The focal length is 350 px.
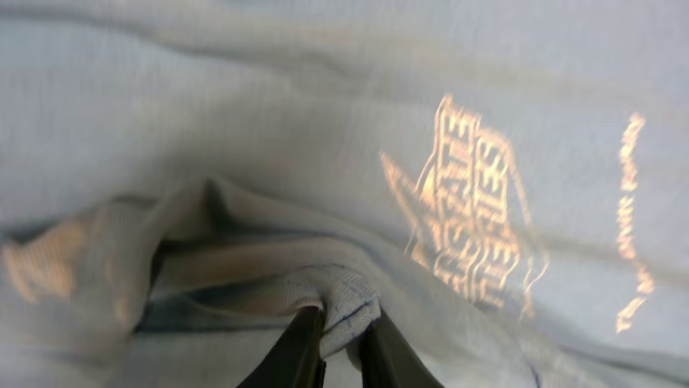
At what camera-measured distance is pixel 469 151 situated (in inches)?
5.43

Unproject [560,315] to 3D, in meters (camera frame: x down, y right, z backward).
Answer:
(0.050, 0.089, -0.144)

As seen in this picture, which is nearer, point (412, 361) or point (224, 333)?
point (412, 361)

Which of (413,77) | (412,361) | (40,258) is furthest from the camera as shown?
(413,77)

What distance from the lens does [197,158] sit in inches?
4.71

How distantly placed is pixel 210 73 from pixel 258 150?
31mm

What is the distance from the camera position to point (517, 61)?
0.14 m

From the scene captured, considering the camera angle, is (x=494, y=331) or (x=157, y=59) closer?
(x=157, y=59)

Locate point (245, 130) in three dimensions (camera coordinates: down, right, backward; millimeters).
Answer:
(-23, -35, -123)

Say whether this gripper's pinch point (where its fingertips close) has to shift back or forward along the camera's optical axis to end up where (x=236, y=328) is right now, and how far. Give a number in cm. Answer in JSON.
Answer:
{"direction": "forward", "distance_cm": 2.4}

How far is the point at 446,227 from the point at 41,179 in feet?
0.46

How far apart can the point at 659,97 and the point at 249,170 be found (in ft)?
0.60

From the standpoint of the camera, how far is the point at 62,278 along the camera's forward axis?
0.10 m

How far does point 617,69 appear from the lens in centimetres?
15.4

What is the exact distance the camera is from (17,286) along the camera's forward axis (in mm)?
104

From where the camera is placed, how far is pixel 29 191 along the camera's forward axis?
11.1 cm

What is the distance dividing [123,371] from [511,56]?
0.611 ft

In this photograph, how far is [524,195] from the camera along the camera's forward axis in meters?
0.14

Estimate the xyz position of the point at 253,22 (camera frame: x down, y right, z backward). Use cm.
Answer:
(-6.1, -3.3, -12.3)

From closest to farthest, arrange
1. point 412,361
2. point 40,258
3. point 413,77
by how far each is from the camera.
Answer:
point 412,361 < point 40,258 < point 413,77

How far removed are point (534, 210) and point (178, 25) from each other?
0.15 meters

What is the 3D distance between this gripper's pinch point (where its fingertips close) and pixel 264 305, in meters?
0.04

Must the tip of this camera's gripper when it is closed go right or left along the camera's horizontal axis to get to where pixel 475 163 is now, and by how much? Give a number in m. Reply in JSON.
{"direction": "right", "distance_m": 0.052}

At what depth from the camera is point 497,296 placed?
5.46 inches

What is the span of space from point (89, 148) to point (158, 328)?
0.06 meters

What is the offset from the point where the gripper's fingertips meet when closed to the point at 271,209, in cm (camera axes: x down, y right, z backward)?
(-2.9, -2.5, -2.7)

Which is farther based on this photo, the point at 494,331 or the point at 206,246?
the point at 494,331
